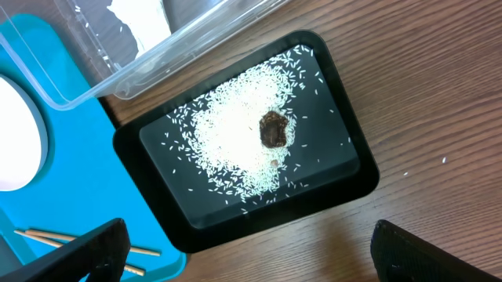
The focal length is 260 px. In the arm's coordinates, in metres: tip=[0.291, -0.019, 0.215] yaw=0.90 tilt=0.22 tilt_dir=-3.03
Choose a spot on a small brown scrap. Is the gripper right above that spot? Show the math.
Small brown scrap: at (273, 128)
Spot straight below the gripper: (278, 119)
Error right in the image ≈ -0.006 m
Error up in the image ≈ -0.012 m
Image right, in the arm's axes = (cos(yaw), sin(yaw)) = (cos(0.90), sin(0.90)) = (0.622, 0.783)
Image up, in the arm's axes = (-sin(yaw), cos(yaw)) = (-0.783, 0.622)
Move = error right × image right + error up × image up = -0.006 × (0.622, 0.783) + (-0.012) × (-0.783, 0.622) = (0.006, -0.012) m
Target = tip + move = (0.291, -0.019) + (0.006, -0.012) = (0.297, -0.031) m
Distance to move = √(0.006² + (-0.012)²) = 0.013 m
Lined up (within 0.02 m)? 0.013 < 0.02, so yes
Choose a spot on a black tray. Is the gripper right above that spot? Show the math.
Black tray: at (344, 184)
Spot straight below the gripper: (278, 119)
Error right in the image ≈ 0.084 m
Error up in the image ≈ -0.078 m
Image right, in the arm's axes = (cos(yaw), sin(yaw)) = (cos(0.90), sin(0.90)) = (0.622, 0.783)
Image up, in the arm's axes = (-sin(yaw), cos(yaw)) = (-0.783, 0.622)
Move = error right × image right + error up × image up = 0.084 × (0.622, 0.783) + (-0.078) × (-0.783, 0.622) = (0.113, 0.017) m
Target = tip + move = (0.291, -0.019) + (0.113, 0.017) = (0.404, -0.002) m
Distance to move = √(0.113² + 0.017²) = 0.114 m
Lined up (within 0.02 m)? 0.114 ≥ 0.02, so no
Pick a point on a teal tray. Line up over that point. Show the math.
Teal tray: at (70, 195)
Spot straight below the gripper: (278, 119)
Error right in the image ≈ -0.321 m
Error up in the image ≈ -0.133 m
Image right, in the arm's axes = (cos(yaw), sin(yaw)) = (cos(0.90), sin(0.90)) = (0.622, 0.783)
Image up, in the arm's axes = (-sin(yaw), cos(yaw)) = (-0.783, 0.622)
Move = error right × image right + error up × image up = -0.321 × (0.622, 0.783) + (-0.133) × (-0.783, 0.622) = (-0.096, -0.334) m
Target = tip + move = (0.291, -0.019) + (-0.096, -0.334) = (0.195, -0.353) m
Distance to move = √((-0.096)² + (-0.334)²) = 0.348 m
Lined up before moving (within 0.02 m)? 0.348 ≥ 0.02, so no
